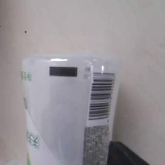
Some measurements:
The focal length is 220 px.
how should u move the fingers to reach the white-and-green bottle at pixel (68,135) (side, height, depth)
[millimeters]
7mm to the right; 10mm up; 5mm forward.
